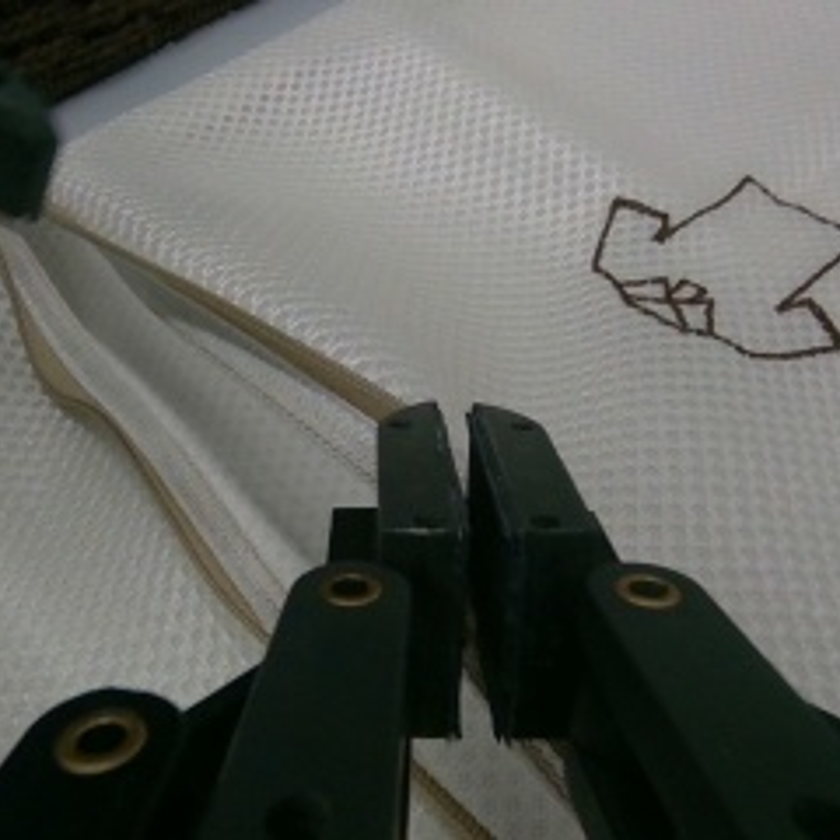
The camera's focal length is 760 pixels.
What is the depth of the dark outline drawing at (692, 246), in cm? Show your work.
Actual size: about 4.8 cm
Edge pixels: (609, 217), (811, 288)
Apparent size = sqrt((811 - 609)^2 + (288 - 217)^2) = 214 px
Depth = focal length * actual size / apparent size = 760 * 4.8 / 214 = 17.0 cm
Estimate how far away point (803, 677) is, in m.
0.112
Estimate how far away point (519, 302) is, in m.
0.175
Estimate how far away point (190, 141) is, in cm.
21.6
